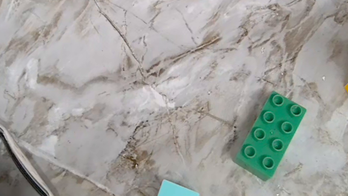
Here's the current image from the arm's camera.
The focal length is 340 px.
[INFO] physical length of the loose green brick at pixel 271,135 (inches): 2.7
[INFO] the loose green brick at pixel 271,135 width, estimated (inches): 1.3
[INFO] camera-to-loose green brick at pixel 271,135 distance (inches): 11.0
